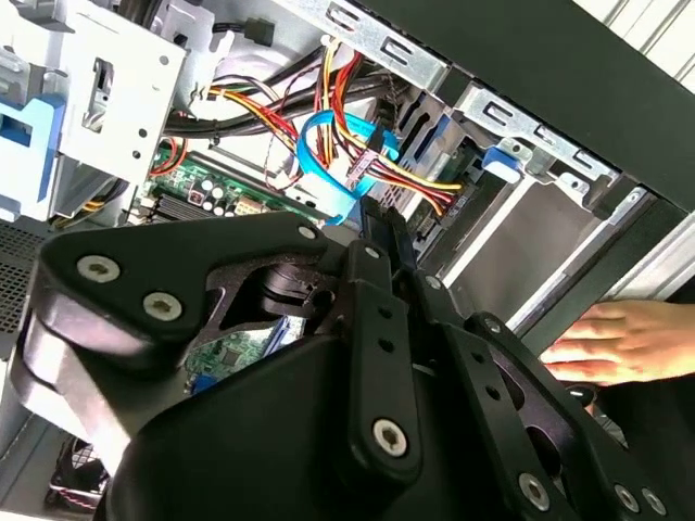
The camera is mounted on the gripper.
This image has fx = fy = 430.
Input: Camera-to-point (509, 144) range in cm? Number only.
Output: 18.5
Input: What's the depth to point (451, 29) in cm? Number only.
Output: 14.7
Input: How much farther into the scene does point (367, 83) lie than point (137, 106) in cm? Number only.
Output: 8.5
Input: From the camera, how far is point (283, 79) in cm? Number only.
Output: 30.8
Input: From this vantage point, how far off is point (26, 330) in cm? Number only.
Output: 7.2
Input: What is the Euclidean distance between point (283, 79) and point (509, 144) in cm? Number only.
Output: 18.6
